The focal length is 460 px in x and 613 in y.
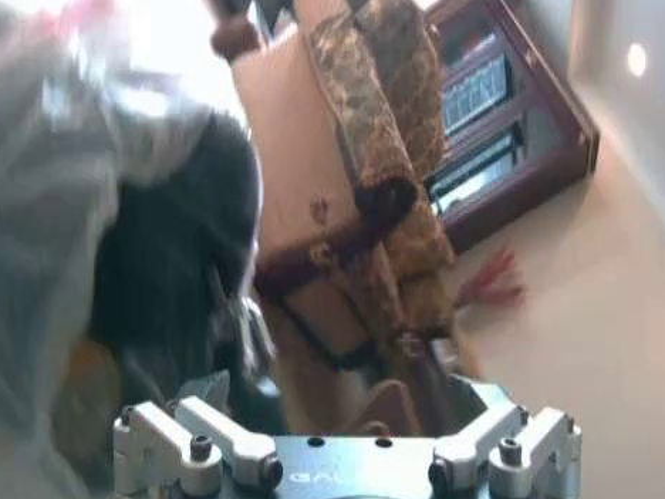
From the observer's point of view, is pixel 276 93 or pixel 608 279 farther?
pixel 608 279

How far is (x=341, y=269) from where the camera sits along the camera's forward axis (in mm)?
1763

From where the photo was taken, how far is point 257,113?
1.906m

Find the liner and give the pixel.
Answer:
(12, 212)

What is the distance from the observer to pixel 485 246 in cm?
369.5

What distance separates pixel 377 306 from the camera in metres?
1.902

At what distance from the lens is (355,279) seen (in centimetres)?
180.4

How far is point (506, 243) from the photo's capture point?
3.655 meters

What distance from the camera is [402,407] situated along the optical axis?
4.916ft

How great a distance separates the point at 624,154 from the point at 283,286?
122.08 inches

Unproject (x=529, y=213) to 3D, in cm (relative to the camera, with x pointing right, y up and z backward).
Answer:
(154.6, 21.4, -368.9)

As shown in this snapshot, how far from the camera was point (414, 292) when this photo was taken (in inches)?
89.84

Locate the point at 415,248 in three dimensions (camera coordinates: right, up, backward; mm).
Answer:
(401, 8, -2270)

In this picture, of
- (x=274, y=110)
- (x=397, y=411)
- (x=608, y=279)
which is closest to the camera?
(x=397, y=411)

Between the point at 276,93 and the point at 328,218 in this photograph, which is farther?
the point at 276,93

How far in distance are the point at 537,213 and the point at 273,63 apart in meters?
2.533

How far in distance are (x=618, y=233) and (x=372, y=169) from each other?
107.98 inches

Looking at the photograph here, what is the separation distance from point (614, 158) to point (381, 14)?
2.612 metres
